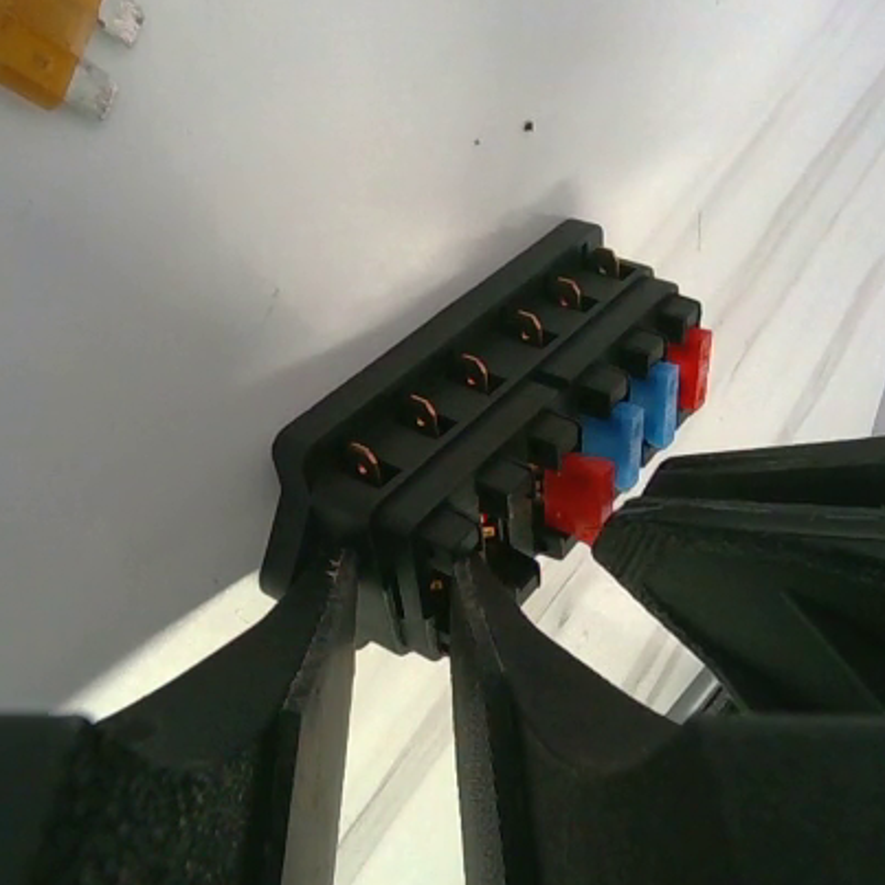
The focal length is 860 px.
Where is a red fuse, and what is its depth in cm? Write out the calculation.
Pixel: (578, 495)
Endpoints: (570, 535), (586, 455)
Apparent size = √((586 − 570)² + (535 − 455)²) = 82 px
Actual size ≈ 1.5 cm
Distance from the camera = focal length × actual size / apparent size = 860 × 1.5 / 82 = 15.7 cm
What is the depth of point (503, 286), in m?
0.172
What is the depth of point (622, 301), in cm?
17.8
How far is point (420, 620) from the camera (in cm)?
14.5
